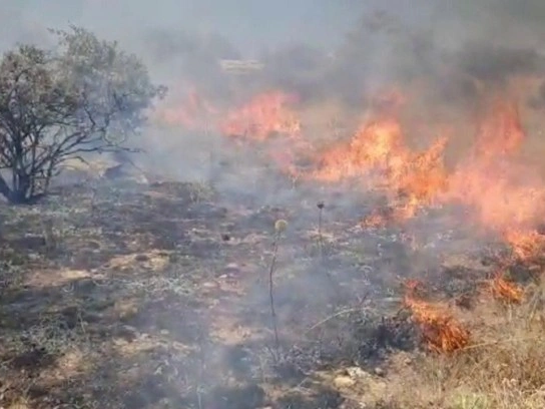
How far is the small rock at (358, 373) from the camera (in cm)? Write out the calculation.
Edge pixels: (347, 373), (368, 373)
True size ~ 17.9 cm
Apparent size = 368 - 347 = 21 px
Focal length ~ 630 px
Distance from the camera = focal length * true size / apparent size = 630 * 17.9 / 21 = 537.0 cm
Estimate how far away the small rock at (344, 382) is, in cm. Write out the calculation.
Edge pixels: (333, 383), (355, 379)
True size ~ 18.8 cm
Apparent size = sqrt((355 - 333)**2 + (383 - 379)**2) = 22 px
Distance from the camera = focal length * true size / apparent size = 630 * 18.8 / 22 = 538.4 cm
